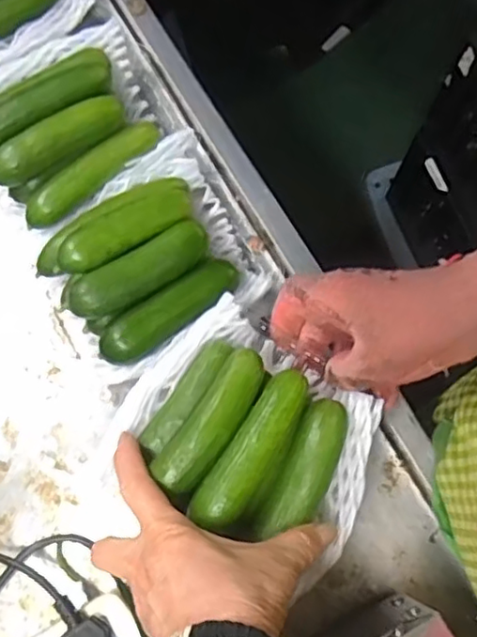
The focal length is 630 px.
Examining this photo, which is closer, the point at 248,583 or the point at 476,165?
the point at 248,583

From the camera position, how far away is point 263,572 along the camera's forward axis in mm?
314

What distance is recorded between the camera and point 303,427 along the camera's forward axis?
1.255 feet

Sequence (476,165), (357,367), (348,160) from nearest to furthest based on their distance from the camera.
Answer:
(357,367) → (476,165) → (348,160)

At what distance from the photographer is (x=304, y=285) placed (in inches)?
15.62

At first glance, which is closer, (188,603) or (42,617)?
(188,603)

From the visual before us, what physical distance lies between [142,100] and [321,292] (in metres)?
0.256

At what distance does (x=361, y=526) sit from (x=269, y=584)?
6.31 inches

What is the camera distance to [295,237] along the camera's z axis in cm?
49.5

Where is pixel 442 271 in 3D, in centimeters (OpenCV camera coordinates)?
(11.1, -2.5, 35.8)

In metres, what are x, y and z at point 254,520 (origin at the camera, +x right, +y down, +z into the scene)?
(0.010, 0.123, 0.377)

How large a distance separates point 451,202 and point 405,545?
0.723 meters

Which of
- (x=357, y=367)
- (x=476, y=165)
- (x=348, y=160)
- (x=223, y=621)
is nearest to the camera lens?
(x=223, y=621)

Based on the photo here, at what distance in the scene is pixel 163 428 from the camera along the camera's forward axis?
0.395 m

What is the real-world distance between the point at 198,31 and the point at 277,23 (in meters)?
0.187

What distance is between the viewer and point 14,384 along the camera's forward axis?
19.06 inches

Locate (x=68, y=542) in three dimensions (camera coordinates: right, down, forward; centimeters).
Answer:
(-12.6, 16.5, 45.0)

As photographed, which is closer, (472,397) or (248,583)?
(248,583)

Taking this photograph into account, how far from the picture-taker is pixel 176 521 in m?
0.341

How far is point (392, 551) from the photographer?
446 millimetres

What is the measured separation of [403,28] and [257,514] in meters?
1.417

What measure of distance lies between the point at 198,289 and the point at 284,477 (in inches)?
5.82

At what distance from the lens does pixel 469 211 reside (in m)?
1.005
